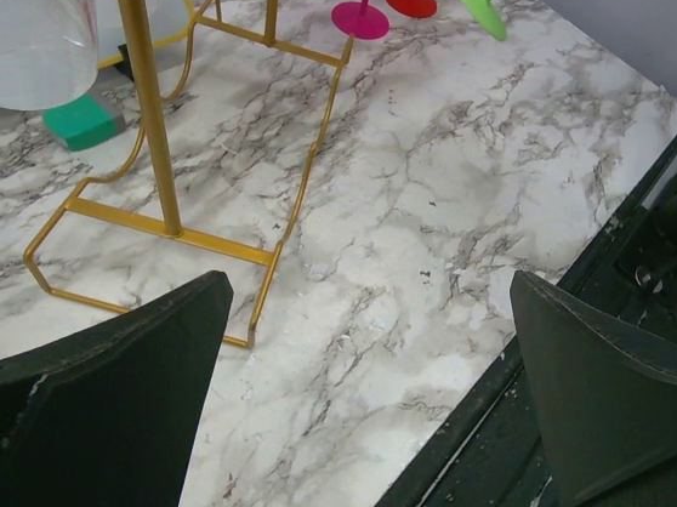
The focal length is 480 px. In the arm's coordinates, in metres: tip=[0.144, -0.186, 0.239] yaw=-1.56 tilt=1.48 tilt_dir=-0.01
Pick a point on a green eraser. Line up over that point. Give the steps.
Green eraser: at (87, 121)
Where the gripper would land: (305, 430)
Gap right in the picture ≈ -0.211 m
Gap up in the picture ≈ 0.229 m
Picture right, in the arm's axes = (cos(yaw), sin(yaw)) = (cos(-1.56), sin(-1.56)) = (0.011, -1.000)
Picture up, in the arm's axes = (-sin(yaw), cos(yaw)) = (1.000, 0.011)
Move = gap right × picture right + gap up × picture up = -0.211 × (0.011, -1.000) + 0.229 × (1.000, 0.011) = (0.227, 0.214) m
Target = tip + move = (0.144, -0.186) + (0.227, 0.214) = (0.371, 0.028) m
Distance to move = √(0.227² + 0.214²) = 0.312 m
Lined up to begin with (within 0.02 m)? 0.312 ≥ 0.02, so no
